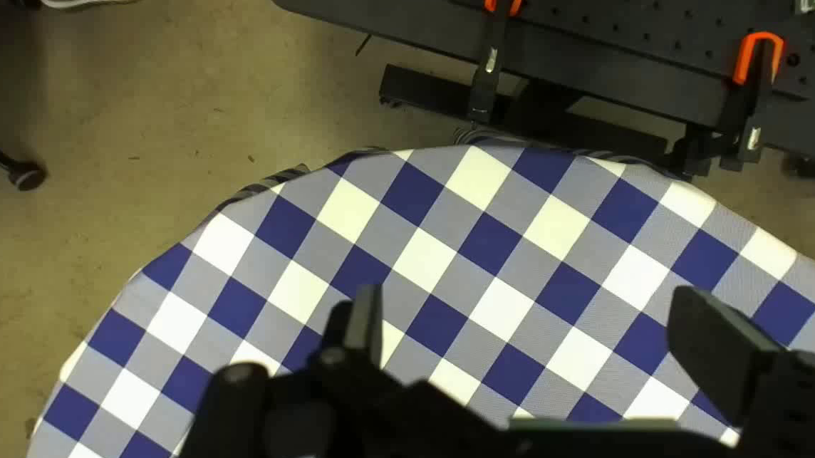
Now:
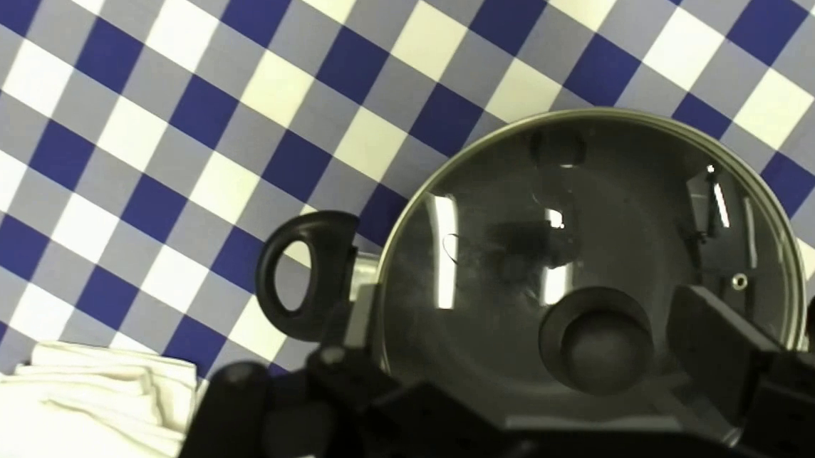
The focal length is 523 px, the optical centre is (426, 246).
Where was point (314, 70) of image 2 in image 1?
hidden
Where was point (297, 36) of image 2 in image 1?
hidden
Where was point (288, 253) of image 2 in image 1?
out of view
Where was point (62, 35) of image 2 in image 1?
[161, 369]
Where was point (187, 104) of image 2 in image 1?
hidden
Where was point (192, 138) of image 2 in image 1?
hidden
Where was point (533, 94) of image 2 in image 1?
hidden
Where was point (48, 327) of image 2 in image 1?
out of view
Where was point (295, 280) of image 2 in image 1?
out of view
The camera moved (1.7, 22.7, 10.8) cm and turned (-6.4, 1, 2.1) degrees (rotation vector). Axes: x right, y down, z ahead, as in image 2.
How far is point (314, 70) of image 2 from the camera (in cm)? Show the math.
Same point in image 1: hidden, so can't triangulate
Depth by eye ≈ 38.7 cm
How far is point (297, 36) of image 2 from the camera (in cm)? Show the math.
Same point in image 1: hidden, so can't triangulate
Depth by eye ≈ 38.3 cm
